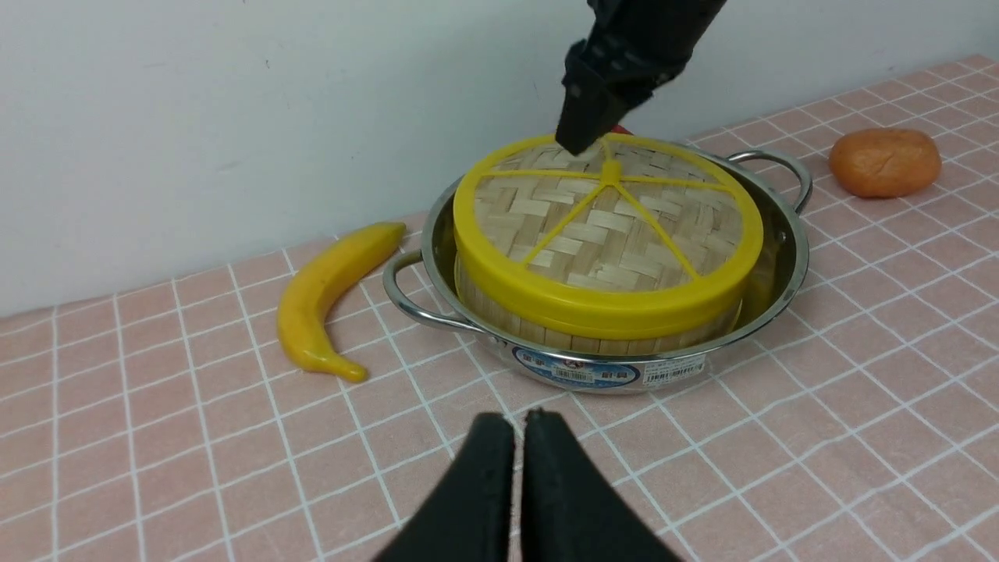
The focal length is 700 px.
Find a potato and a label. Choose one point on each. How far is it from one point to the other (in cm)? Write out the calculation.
Potato: at (886, 162), depth ≈ 61.3 cm
Label: at (591, 375), depth ≈ 43.7 cm
Difference across the image ≈ 32.1 cm
Depth difference = 61.3 - 43.7 = 17.6 cm
Distance = √(difference across the image² + depth difference²) = √(32.1² + 17.6²) = 36.6 cm
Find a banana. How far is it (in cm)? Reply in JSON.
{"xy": [331, 274], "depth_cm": 56.2}
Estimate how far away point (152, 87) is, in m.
0.518
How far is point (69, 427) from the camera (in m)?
0.491
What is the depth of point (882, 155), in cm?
61.4
